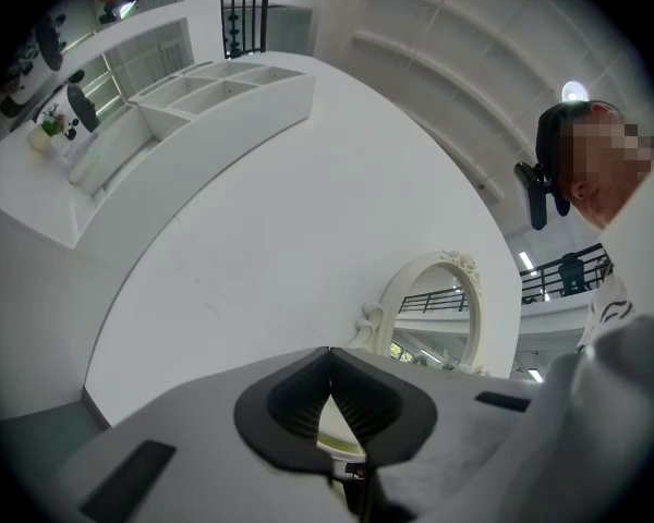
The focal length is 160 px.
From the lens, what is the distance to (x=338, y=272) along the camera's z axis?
52.3 cm

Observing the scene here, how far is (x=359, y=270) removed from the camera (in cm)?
53.9

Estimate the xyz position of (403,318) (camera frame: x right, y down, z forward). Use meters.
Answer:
(0.260, 0.193, 0.507)

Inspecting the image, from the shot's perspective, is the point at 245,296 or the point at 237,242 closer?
the point at 245,296

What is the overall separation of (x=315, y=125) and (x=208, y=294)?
0.935m

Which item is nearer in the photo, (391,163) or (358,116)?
(391,163)

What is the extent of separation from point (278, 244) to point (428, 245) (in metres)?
0.606

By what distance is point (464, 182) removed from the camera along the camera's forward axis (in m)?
0.924

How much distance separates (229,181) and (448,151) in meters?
5.244

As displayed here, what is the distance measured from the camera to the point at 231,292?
440 millimetres

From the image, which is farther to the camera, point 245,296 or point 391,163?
point 391,163

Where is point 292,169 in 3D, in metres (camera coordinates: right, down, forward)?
(-0.140, -0.376, 0.619)

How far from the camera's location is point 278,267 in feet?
1.609

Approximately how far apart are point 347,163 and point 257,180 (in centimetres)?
39.6

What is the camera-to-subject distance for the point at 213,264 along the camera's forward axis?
452 millimetres

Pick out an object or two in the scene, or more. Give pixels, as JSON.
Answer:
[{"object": "oval mirror", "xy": [440, 306]}]

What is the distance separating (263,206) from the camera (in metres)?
0.543

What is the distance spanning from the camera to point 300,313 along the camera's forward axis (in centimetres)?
46.2
